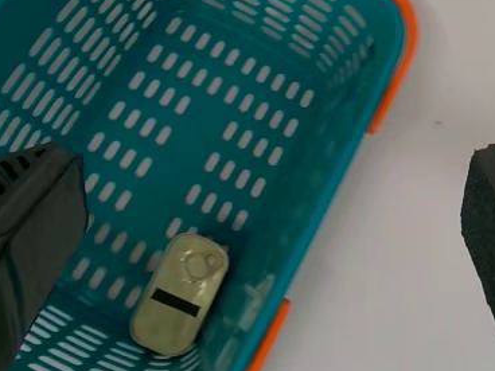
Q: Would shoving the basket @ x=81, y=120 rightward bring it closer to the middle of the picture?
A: yes
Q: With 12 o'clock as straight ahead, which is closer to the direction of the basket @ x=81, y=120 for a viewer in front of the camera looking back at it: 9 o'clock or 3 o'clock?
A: 3 o'clock
